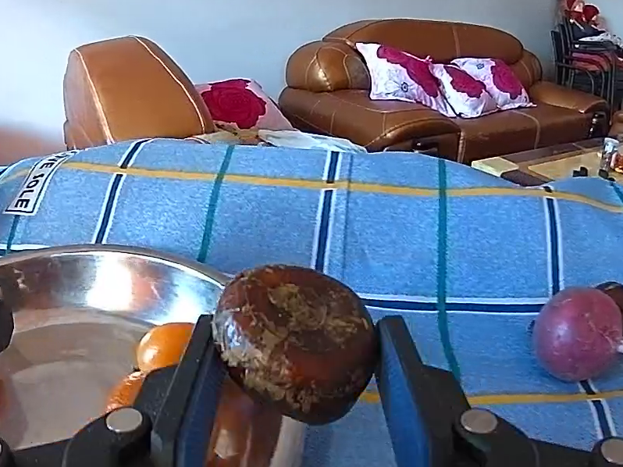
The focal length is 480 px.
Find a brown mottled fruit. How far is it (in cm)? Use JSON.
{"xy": [296, 344], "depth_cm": 10.3}
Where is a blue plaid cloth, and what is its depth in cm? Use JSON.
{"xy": [370, 230], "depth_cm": 31.2}
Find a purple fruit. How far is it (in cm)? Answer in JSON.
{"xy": [578, 333], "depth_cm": 20.5}
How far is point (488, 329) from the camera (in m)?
0.267
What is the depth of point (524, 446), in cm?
6.6
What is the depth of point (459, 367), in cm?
23.5
